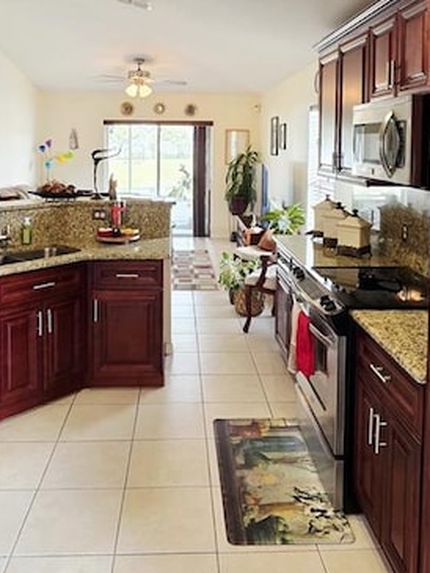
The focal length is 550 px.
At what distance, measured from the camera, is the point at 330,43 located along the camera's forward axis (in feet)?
12.1

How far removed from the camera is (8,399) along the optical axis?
11.6 ft

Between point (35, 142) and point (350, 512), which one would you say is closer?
point (350, 512)

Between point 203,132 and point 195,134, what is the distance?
16 cm

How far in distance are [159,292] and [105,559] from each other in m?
1.69

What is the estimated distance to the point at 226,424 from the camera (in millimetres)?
3567

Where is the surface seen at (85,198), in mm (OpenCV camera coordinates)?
(-1025, -731, 4230)

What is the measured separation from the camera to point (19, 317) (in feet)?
11.2

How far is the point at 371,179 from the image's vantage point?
323 centimetres

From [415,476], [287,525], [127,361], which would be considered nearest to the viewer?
[415,476]

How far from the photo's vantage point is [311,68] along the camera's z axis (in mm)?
5490

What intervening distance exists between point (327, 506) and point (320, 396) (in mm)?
476

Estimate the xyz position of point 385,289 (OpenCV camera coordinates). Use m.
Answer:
(0.86, -0.03, 2.87)

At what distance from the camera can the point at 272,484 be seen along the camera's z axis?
3.02 metres

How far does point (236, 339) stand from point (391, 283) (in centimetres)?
215

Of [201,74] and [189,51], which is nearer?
[189,51]

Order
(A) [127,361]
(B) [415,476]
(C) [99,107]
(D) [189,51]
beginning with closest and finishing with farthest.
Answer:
(B) [415,476]
(A) [127,361]
(D) [189,51]
(C) [99,107]

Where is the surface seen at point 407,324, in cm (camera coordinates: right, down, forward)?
(80, 12, 241)

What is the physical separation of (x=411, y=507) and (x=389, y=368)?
1.47 ft

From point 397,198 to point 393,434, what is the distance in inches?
66.2

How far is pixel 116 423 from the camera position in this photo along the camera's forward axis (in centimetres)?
356

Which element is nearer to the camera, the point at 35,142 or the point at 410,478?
the point at 410,478

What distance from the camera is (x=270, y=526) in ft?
8.94
